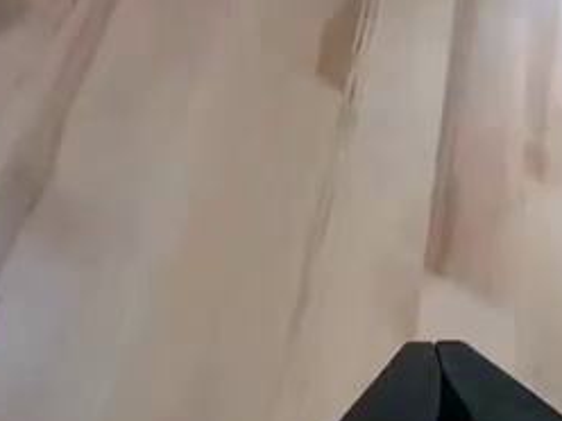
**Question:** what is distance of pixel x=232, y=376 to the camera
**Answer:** 20.3 cm

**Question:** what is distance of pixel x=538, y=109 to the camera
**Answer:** 32.9 cm

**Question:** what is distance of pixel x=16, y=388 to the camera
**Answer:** 17.7 cm

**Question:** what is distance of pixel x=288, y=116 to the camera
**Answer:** 25.4 cm

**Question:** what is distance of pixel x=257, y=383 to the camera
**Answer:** 20.5 cm

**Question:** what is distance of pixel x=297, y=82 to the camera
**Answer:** 26.3 cm

